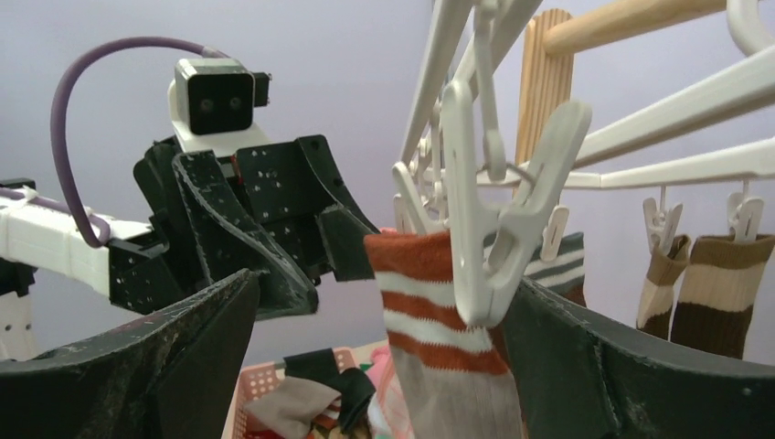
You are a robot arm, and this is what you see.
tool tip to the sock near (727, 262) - 35 cm
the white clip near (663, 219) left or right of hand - Right
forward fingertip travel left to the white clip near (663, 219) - 14 cm
